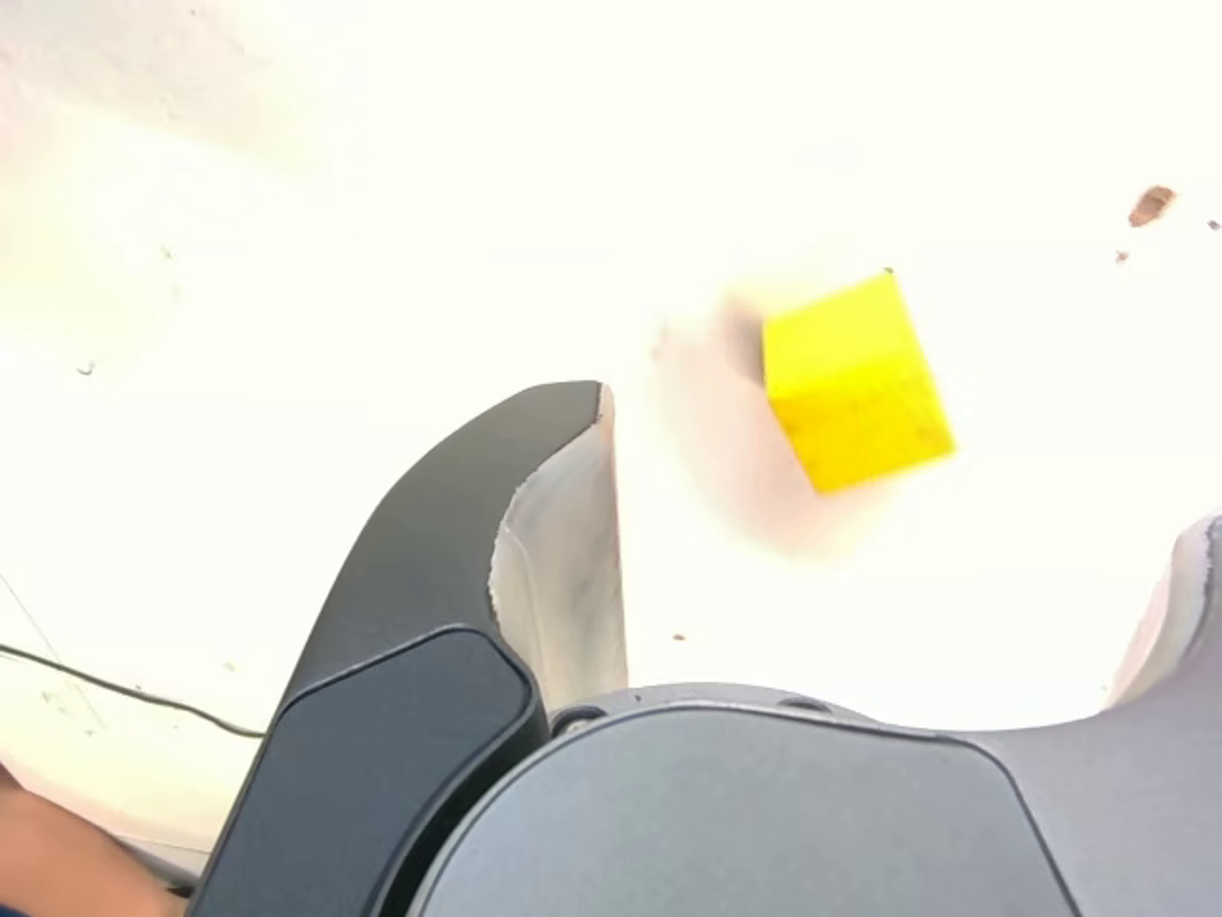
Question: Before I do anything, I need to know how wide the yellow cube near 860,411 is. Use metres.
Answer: 0.040

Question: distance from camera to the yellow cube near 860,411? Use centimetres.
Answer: 20.0

